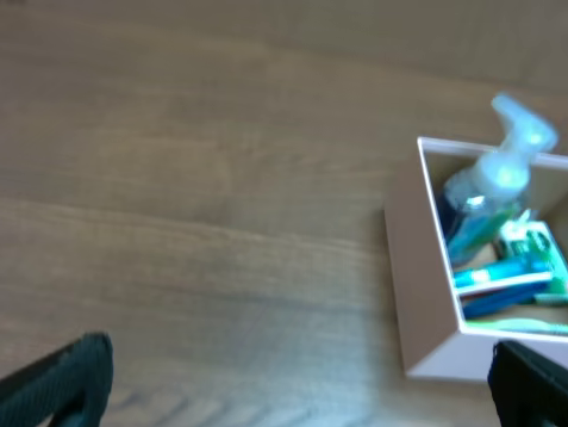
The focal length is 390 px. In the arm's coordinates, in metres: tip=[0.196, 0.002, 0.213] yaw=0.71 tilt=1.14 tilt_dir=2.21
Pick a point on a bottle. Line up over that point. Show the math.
Bottle: pixel (484, 196)
Spot straight below the gripper: below the image
Offset right in the image ≈ 0.167 m
Offset up in the image ≈ 0.178 m
Image right, in the arm's axes = (cos(yaw), sin(yaw)) = (cos(0.71), sin(0.71)) = (0.758, 0.652)
Image up, in the arm's axes = (-sin(yaw), cos(yaw)) = (-0.652, 0.758)
Move = offset right × image right + offset up × image up = 0.167 × (0.758, 0.652) + 0.178 × (-0.652, 0.758) = (0.011, 0.244) m
Goal = tip + move = (0.196, 0.002) + (0.011, 0.244) = (0.207, 0.246) m
Length of the move = √(0.011² + 0.244²) = 0.244 m
Lined up to begin with (within 0.02 m)? 0.244 ≥ 0.02, so no
